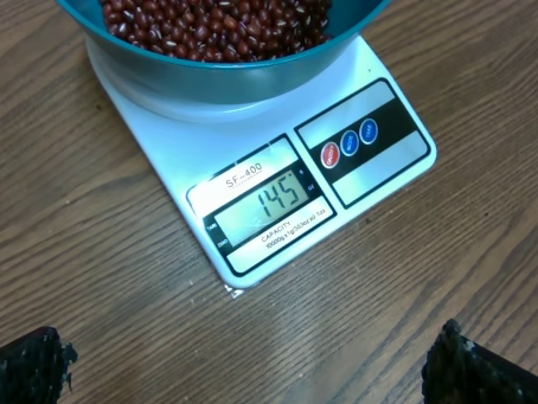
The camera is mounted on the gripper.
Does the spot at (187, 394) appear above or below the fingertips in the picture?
The spot at (187, 394) appears below the fingertips in the picture.
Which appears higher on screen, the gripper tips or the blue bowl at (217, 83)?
In the shot, the blue bowl at (217, 83) appears higher than the gripper tips.
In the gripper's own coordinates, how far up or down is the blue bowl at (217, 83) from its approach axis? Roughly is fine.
Move 5 centimetres up.
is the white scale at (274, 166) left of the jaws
Nope
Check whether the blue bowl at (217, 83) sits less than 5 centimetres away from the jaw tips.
Nope
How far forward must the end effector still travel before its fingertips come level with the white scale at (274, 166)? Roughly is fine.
Around 14 centimetres forward.
